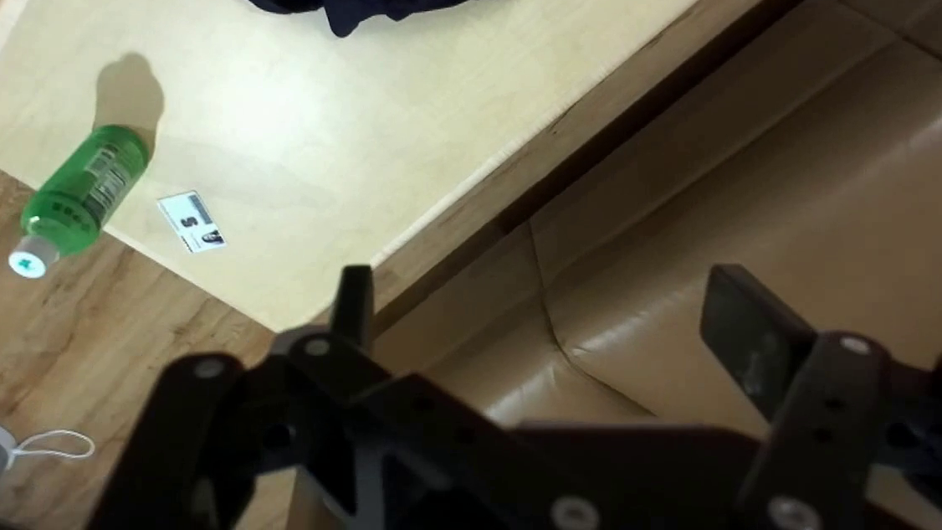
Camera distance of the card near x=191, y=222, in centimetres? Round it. Approximately 78 cm.
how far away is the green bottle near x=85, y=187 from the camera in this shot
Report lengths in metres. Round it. Approximately 0.60 m.
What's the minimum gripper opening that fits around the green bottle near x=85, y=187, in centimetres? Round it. Approximately 7 cm.
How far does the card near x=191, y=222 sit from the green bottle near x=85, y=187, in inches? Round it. Approximately 7 in.
